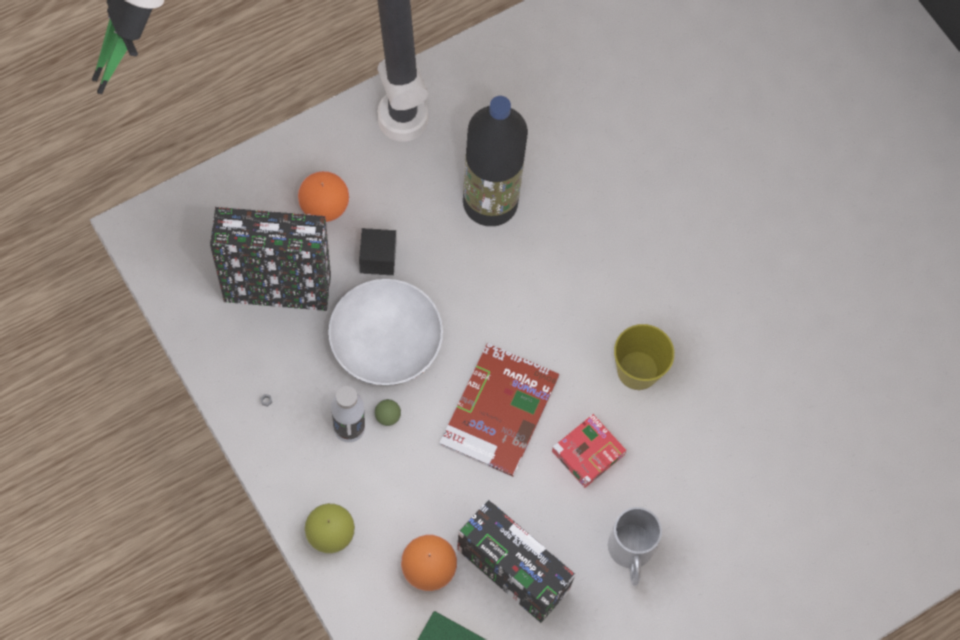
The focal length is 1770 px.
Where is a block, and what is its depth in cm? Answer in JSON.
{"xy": [377, 251], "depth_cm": 269.1}
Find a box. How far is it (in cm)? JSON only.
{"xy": [589, 450], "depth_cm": 261.3}
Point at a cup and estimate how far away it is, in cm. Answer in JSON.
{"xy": [643, 355], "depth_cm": 269.7}
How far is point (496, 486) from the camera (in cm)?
261.4
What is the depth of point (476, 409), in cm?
264.6
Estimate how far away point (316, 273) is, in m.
2.576
